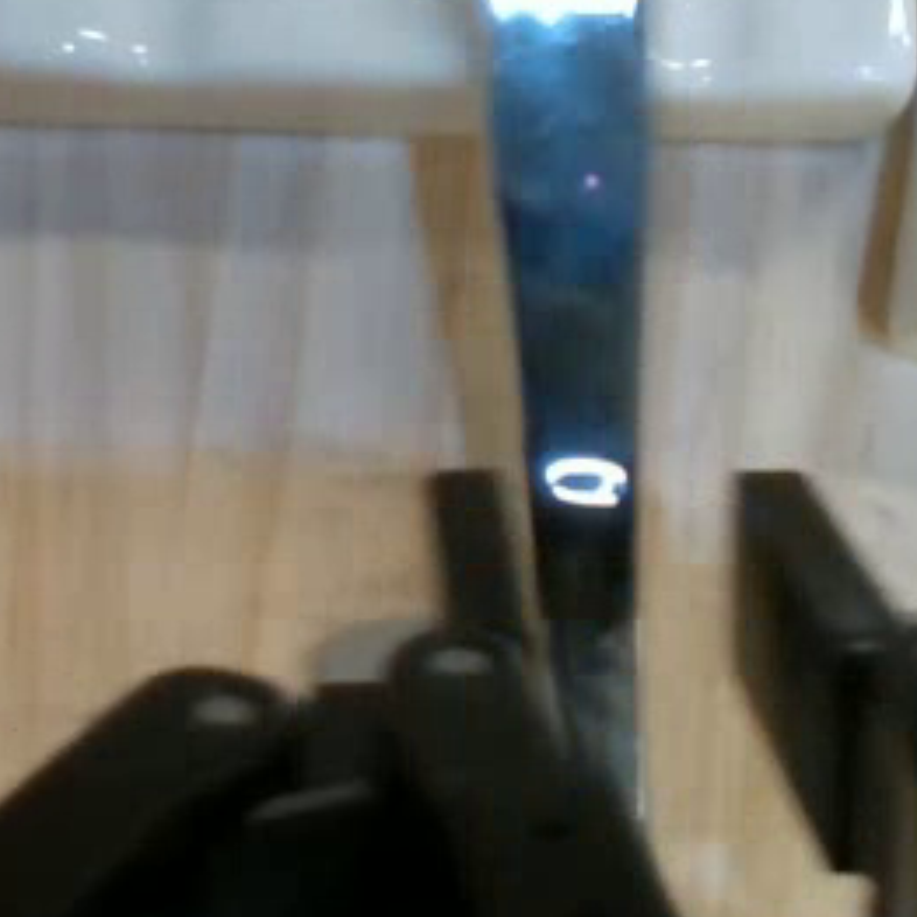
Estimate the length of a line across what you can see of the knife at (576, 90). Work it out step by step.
Real size ≈ 1.6 cm
Edge pixels: (491, 88), (642, 92)
Apparent size = √((642 − 491)² + (92 − 88)²) = 151 px
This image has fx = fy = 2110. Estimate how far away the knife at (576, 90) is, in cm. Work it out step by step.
Distance = focal length × real size / apparent size = 2110 × 1.6 / 151 = 22.4 cm
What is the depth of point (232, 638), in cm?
24.2
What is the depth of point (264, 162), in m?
0.25
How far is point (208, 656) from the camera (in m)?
0.24
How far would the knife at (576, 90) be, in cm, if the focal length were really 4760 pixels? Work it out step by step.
Distance = focal length × real size / apparent size = 4760 × 1.6 / 151 = 50.4 cm
